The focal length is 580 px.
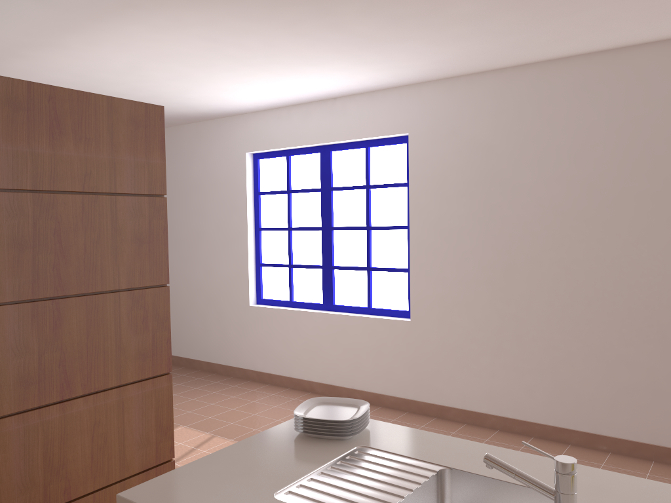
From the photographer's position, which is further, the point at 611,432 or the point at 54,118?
the point at 611,432

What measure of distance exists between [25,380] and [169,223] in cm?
411

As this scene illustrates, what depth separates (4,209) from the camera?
205cm

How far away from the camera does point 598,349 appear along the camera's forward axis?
145 inches

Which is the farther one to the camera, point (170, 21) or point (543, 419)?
point (543, 419)

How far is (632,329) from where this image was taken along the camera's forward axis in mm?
3551

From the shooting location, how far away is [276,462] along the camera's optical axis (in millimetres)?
1626

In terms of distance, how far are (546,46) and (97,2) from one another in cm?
248

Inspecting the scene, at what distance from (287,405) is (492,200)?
2.29m

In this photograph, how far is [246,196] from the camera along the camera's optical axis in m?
5.42

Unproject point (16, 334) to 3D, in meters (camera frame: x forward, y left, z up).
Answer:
(2.08, 1.15, -0.30)

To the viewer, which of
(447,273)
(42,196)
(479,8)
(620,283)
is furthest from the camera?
(447,273)

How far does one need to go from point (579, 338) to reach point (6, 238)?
129 inches

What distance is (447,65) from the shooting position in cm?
385

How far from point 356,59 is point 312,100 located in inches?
48.1

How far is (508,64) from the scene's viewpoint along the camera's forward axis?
3.84 meters

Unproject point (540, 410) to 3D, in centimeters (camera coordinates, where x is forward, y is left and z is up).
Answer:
(391, -138, -107)

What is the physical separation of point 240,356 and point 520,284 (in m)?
2.83

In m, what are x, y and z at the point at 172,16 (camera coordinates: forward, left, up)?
(2.86, 0.80, 1.16)

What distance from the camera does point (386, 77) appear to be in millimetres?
4132

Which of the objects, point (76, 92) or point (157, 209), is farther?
point (157, 209)

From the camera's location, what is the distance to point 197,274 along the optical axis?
5883 mm

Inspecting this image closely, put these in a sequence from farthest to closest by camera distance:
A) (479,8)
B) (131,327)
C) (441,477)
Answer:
(479,8)
(131,327)
(441,477)
